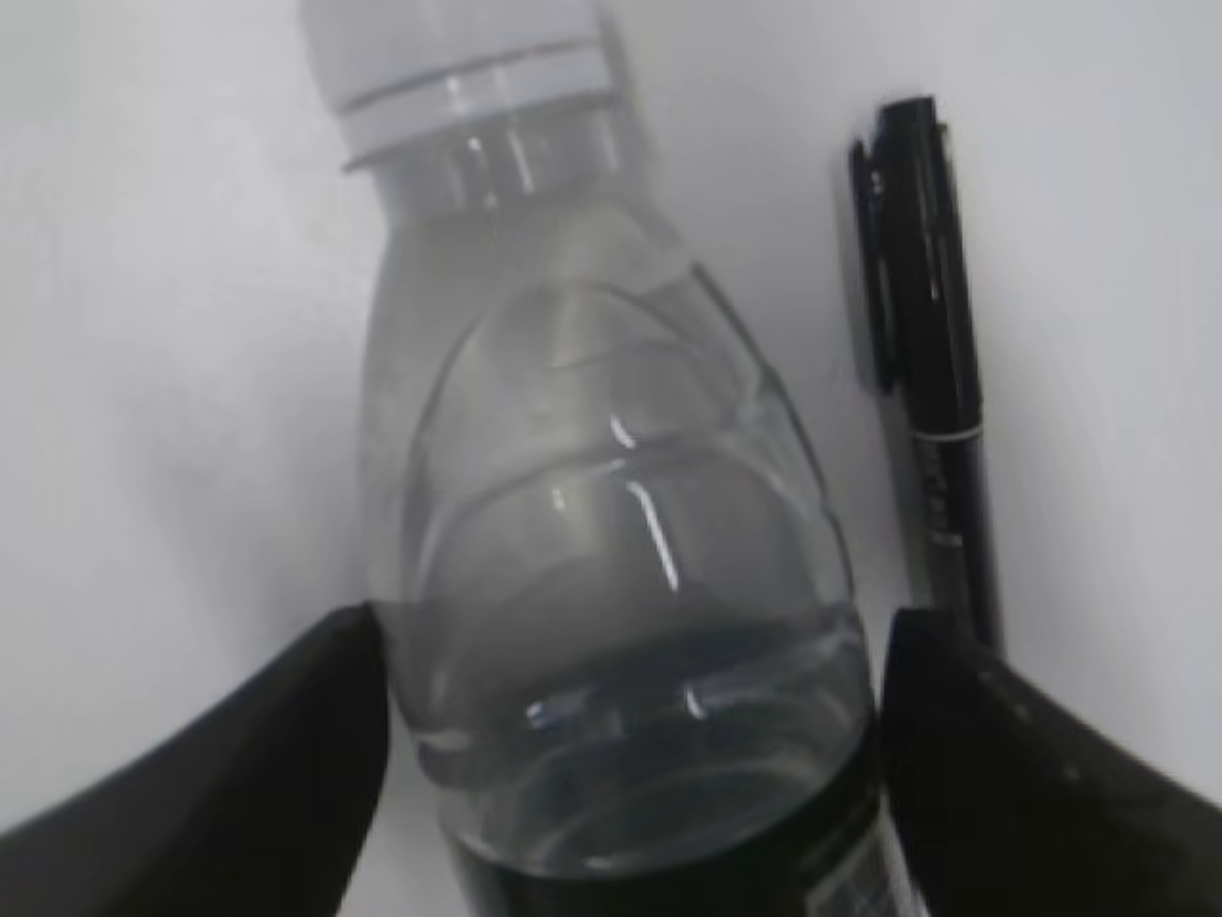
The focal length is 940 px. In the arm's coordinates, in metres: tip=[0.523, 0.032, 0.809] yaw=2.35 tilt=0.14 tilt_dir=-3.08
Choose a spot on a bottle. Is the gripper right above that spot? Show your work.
Bottle: at (611, 633)
Spot straight below the gripper: (632, 704)
Error right in the picture: about -0.003 m
Error up in the picture: about 0.016 m
Picture right, in the arm's axes = (cos(yaw), sin(yaw)) = (cos(2.35), sin(2.35)) = (-0.703, 0.711)
Picture up, in the arm's axes = (-sin(yaw), cos(yaw)) = (-0.711, -0.703)
Move = error right * picture right + error up * picture up = -0.003 * (-0.703, 0.711) + 0.016 * (-0.711, -0.703) = (-0.009, -0.013) m
Target = tip + move = (0.523, 0.032) + (-0.009, -0.013) = (0.514, 0.019) m
Length of the move = sqrt((-0.009)^2 + (-0.013)^2) = 0.016 m
Lined up (within 0.02 m)? 0.016 < 0.02, so yes
